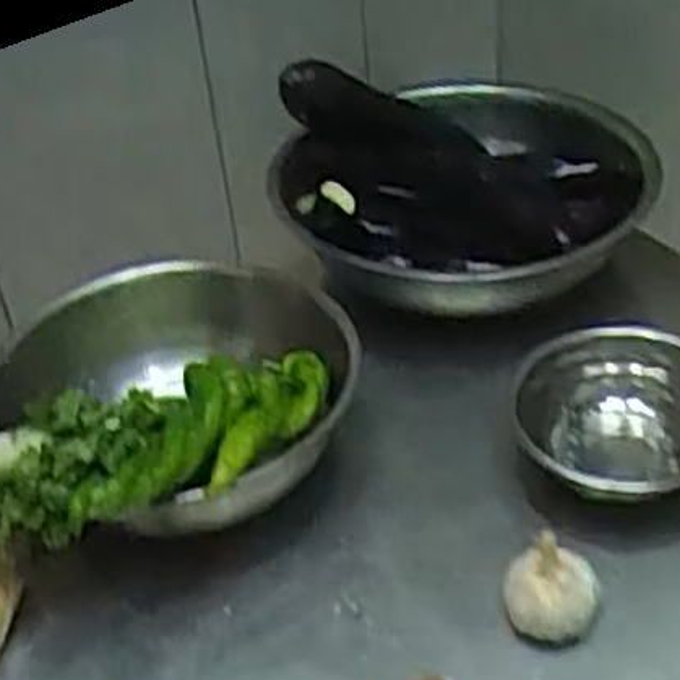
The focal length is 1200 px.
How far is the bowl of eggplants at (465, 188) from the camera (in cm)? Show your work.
Endpoints: (268, 166), (646, 215)
Actual size ≈ 35.4 cm
Size in pixels = √((646 - 268)² + (215 - 166)²) = 381 px
Distance from the camera = focal length · actual size / size in pixels = 1200 · 35.4 / 381 = 111.5 cm
